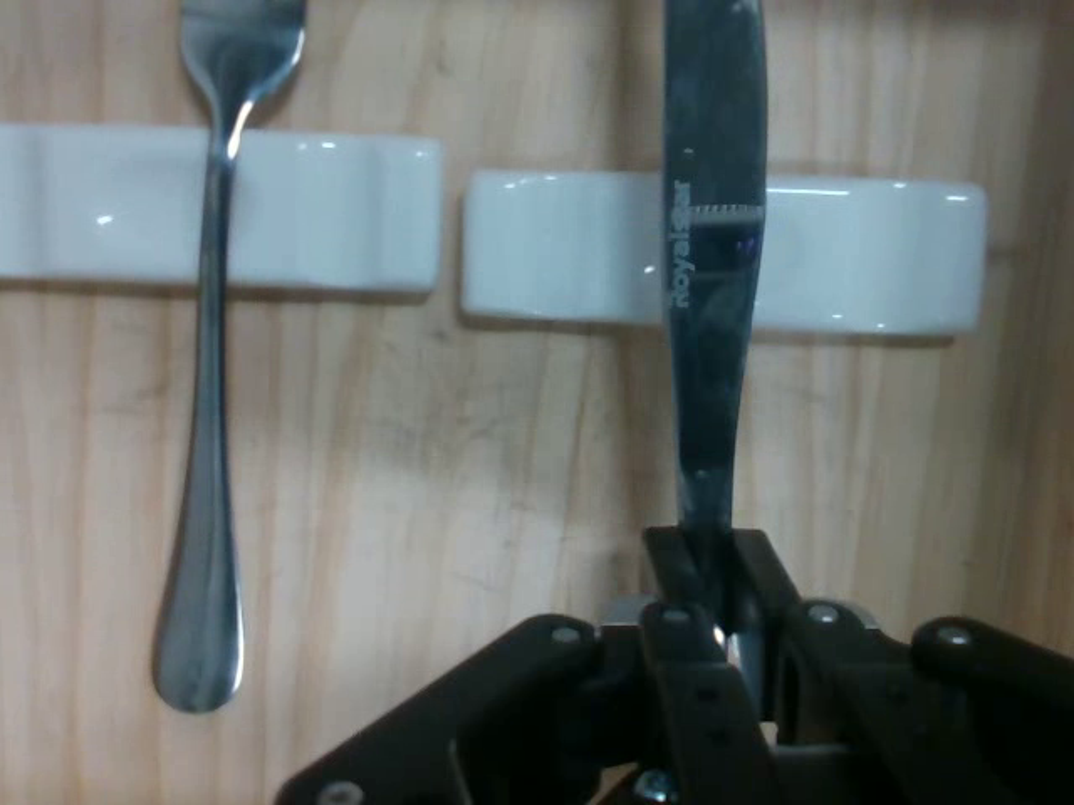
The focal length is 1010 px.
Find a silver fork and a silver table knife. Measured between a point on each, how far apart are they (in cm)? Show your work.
Silver fork: pixel (208, 336), depth ≈ 23.7 cm
Silver table knife: pixel (712, 269), depth ≈ 17.5 cm
Difference in the image plane ≈ 10.7 cm
Depth difference = 23.7 - 17.5 = 6.2 cm
Total distance = √(difference in the image plane² + depth difference²) = √(10.7² + 6.2²) = 12.4 cm
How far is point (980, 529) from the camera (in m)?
0.24
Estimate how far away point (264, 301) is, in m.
0.24
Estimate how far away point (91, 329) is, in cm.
24.0
